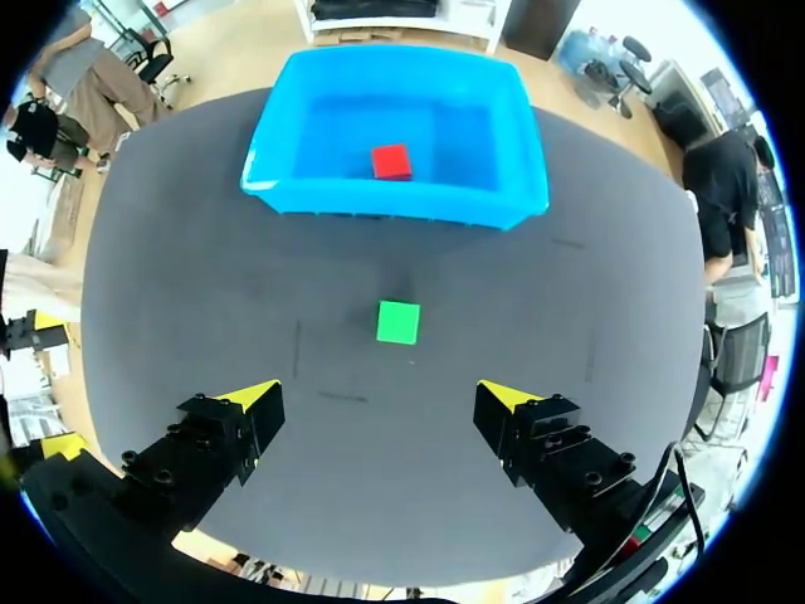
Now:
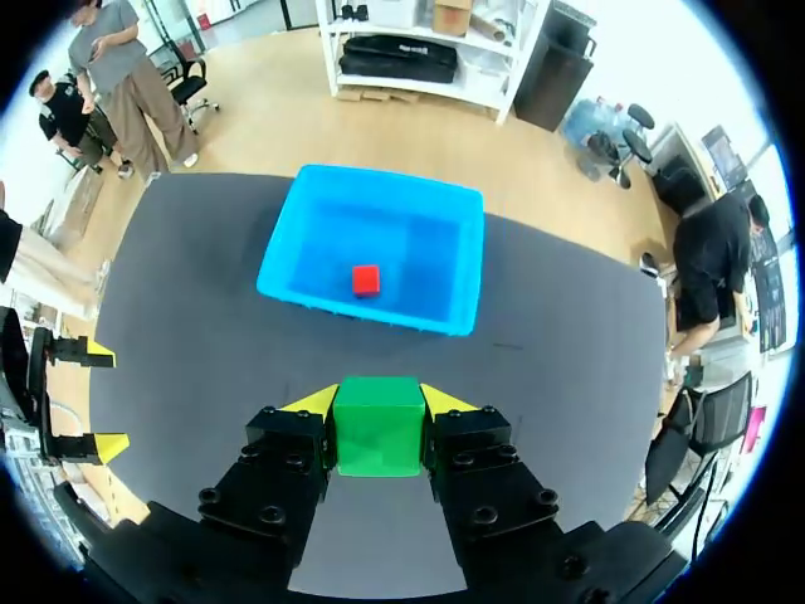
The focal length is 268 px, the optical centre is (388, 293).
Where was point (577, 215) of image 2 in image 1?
hidden
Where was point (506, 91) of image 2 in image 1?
[493, 22]
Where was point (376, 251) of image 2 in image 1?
[396, 136]
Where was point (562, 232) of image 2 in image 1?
hidden
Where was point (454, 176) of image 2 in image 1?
hidden
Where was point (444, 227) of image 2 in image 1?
[472, 110]
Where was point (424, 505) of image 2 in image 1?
[492, 458]
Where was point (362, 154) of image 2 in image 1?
hidden
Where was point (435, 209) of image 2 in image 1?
[461, 88]
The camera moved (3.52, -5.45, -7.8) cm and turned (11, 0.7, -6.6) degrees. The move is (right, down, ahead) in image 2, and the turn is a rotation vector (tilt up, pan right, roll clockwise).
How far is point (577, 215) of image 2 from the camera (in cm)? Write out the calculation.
In image 1: hidden, so can't triangulate
Depth by eye ≈ 118.8 cm
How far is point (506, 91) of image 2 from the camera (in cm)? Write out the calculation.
In image 1: (493, 22)
Lens distortion: too large to triangulate
Depth by eye ≈ 115.2 cm
